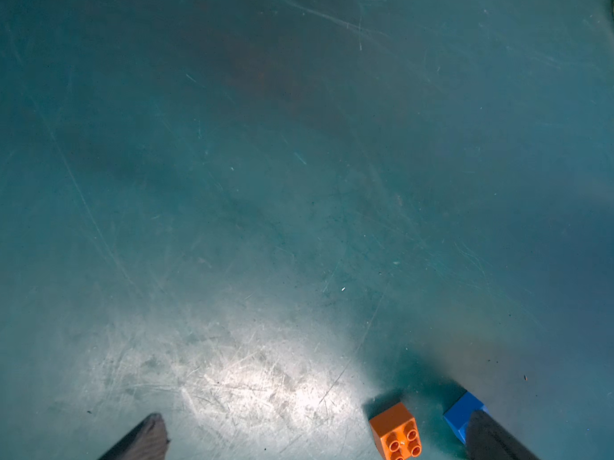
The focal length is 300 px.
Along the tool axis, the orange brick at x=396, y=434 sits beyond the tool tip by 81 millimetres.
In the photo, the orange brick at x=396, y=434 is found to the right of the gripper.
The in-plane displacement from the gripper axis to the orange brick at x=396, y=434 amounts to 62 millimetres right and 144 millimetres down.
